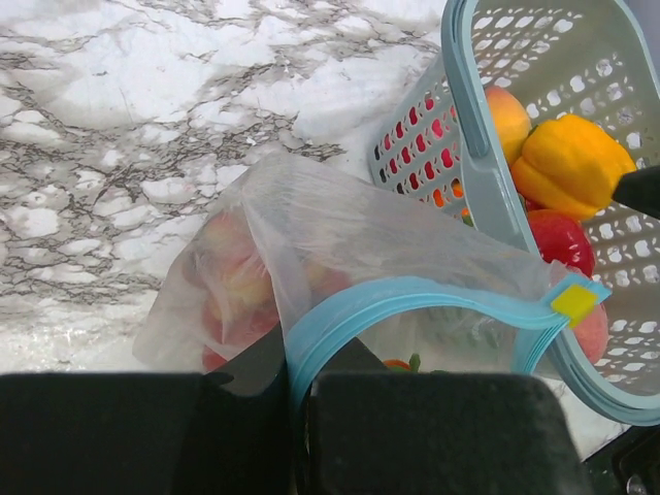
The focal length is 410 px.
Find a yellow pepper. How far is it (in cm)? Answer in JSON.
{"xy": [569, 169], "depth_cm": 31.3}
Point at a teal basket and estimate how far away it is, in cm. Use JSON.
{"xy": [569, 57], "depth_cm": 34.2}
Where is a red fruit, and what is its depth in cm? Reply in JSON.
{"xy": [560, 237], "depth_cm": 30.9}
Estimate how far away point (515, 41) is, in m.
0.335
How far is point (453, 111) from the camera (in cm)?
25.5
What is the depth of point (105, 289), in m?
0.292
